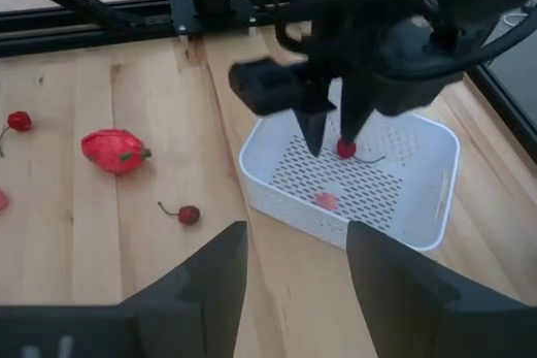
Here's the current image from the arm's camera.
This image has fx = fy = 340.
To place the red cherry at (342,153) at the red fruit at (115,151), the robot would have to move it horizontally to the left in the image.
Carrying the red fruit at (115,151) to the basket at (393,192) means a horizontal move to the right in the frame.
